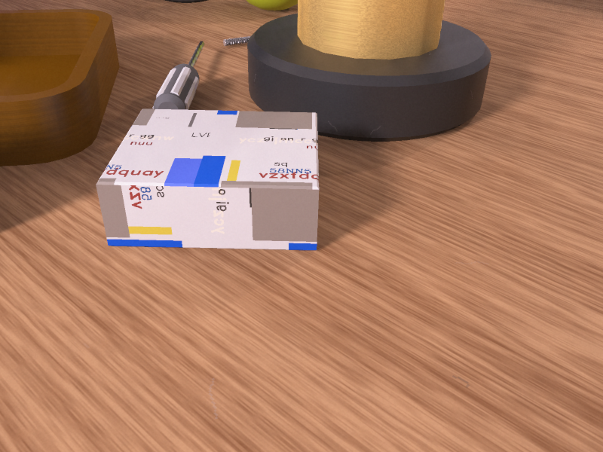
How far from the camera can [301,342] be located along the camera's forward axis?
182 millimetres

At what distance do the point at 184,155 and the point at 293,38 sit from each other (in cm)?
14.0

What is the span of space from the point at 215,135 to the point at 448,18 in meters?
0.35

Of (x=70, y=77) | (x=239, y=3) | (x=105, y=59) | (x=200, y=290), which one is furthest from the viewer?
(x=239, y=3)

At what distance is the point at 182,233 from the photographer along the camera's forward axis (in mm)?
217

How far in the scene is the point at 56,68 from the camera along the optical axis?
0.38m

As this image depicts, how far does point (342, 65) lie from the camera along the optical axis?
0.969 feet

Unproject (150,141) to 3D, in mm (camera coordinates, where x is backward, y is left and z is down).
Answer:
(-234, 60, -34)

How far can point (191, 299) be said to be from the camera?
198mm

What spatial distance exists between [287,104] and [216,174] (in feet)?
0.35

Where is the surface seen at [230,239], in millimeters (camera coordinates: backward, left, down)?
(-219, 27, 5)

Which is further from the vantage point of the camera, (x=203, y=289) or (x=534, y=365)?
(x=203, y=289)

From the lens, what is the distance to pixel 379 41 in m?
0.30

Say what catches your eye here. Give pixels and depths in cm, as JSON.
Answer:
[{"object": "screwdriver", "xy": [179, 85], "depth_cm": 31.6}]

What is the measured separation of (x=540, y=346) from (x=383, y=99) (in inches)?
5.81

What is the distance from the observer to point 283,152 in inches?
8.98

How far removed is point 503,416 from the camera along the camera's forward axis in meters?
0.16

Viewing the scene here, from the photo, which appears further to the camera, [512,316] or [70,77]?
[70,77]
